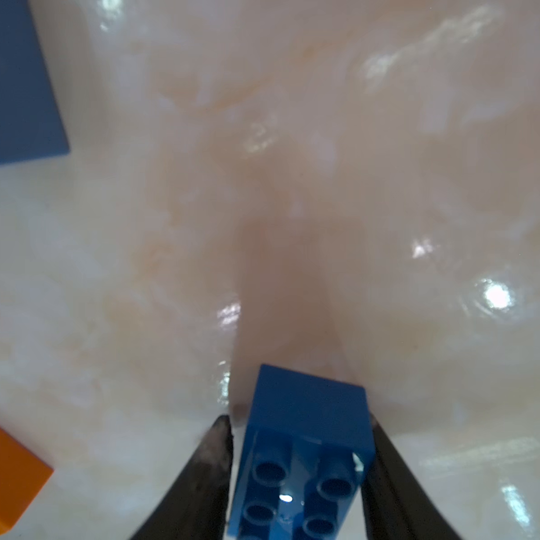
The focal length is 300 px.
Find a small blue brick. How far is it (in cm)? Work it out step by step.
Location: (308, 452)
Opposite edges: (242, 449), (363, 477)
Apparent span = sqrt((363 - 242)^2 + (477 - 449)^2) = 124 px
Actual span: about 3.1 cm
Distance = focal length * actual span / apparent span = 300 * 3.1 / 124 = 7.5 cm
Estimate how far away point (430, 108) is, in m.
0.062
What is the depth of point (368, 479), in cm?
8.0
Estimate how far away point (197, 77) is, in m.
0.064
